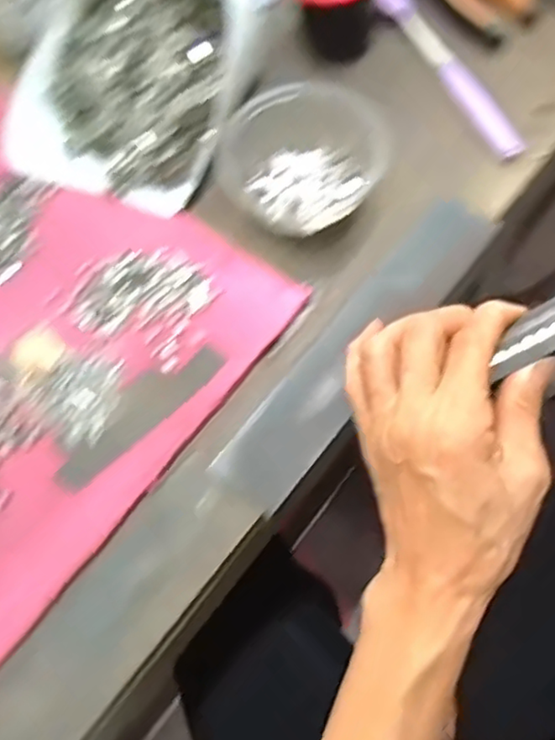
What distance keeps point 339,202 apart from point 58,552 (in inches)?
11.09

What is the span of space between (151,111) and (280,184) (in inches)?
4.09

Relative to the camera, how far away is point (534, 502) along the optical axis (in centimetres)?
26.5

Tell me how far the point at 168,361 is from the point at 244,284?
0.234 feet

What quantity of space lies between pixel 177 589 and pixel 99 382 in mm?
136

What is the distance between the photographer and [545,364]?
0.941ft

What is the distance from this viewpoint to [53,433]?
1.303ft

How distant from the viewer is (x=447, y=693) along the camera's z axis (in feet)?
0.86

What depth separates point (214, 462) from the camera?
387mm

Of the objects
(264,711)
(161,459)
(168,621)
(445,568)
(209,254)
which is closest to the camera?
(445,568)

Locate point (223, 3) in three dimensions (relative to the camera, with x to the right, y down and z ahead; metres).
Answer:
(-0.036, -0.248, 0.436)

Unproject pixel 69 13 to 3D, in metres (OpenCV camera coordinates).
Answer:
(-0.158, -0.271, 0.496)

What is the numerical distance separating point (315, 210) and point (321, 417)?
143mm

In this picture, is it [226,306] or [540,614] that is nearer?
[226,306]

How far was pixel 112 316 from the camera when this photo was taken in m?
0.42

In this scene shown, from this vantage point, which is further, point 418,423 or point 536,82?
point 536,82

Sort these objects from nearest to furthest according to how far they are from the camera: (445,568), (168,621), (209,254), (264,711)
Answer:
1. (445,568)
2. (168,621)
3. (209,254)
4. (264,711)

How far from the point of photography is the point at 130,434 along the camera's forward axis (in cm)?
39.9

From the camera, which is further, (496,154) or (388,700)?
(496,154)

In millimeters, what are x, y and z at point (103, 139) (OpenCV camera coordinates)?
(-126, -167, 473)

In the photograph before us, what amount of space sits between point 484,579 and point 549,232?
1.15 m

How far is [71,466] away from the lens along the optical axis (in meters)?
0.39

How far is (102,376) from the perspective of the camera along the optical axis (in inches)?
16.12
